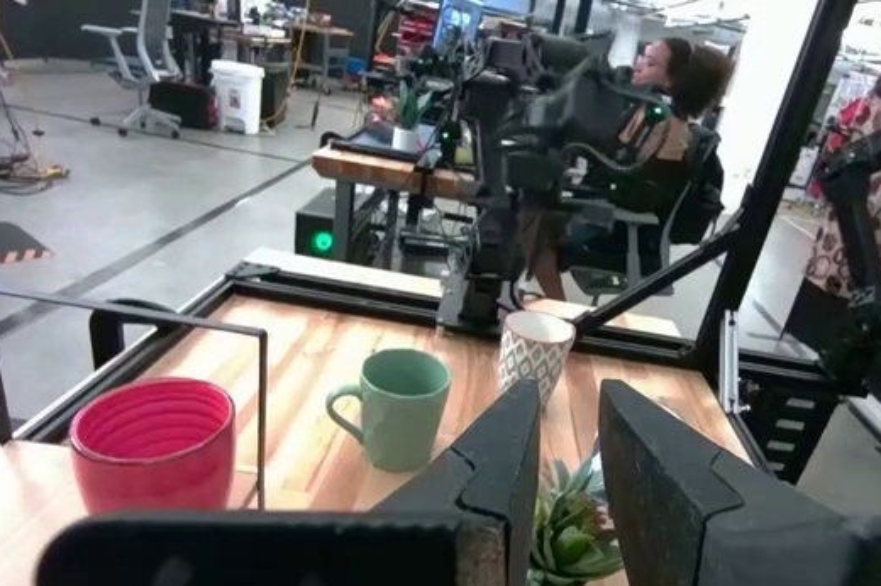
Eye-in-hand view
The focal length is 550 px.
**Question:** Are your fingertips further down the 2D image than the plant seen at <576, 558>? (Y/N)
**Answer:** N.

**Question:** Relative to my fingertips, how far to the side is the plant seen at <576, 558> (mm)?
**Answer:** Estimate: 25 millimeters to the right.

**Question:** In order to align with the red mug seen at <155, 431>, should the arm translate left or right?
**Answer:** Going by the photo, left.

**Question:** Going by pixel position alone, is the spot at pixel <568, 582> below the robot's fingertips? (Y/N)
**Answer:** Y.

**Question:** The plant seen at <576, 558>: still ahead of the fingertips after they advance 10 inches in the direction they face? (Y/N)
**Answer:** N

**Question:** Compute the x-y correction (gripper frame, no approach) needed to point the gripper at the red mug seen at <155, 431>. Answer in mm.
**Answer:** Move 261 millimeters to the left and 147 millimeters down.

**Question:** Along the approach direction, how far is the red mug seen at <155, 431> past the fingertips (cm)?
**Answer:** That'd be 22.0 centimeters.

